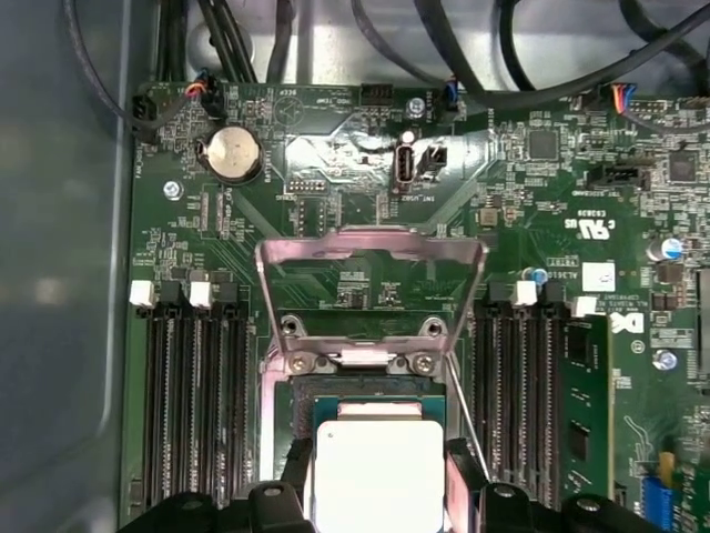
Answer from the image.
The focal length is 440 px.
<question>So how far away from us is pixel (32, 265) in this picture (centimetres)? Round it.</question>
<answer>12 centimetres</answer>
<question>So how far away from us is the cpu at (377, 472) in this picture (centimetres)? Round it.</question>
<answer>15 centimetres</answer>
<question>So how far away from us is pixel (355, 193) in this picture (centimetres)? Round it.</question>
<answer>18 centimetres</answer>
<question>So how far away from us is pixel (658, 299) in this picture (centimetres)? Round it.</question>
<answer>18 centimetres</answer>
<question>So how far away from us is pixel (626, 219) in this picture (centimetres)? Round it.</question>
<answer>18 centimetres</answer>
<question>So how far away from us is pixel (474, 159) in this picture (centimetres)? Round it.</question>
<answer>18 centimetres</answer>
